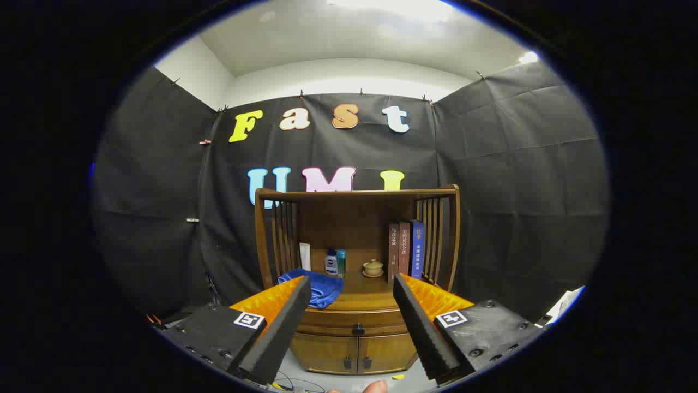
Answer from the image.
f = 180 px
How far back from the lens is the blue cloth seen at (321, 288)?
500 mm
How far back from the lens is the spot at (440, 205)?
534 mm
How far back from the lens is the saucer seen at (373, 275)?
676 mm
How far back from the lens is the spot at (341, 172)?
1193 mm
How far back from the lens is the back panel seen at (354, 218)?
790 mm
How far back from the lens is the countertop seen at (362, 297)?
528 mm
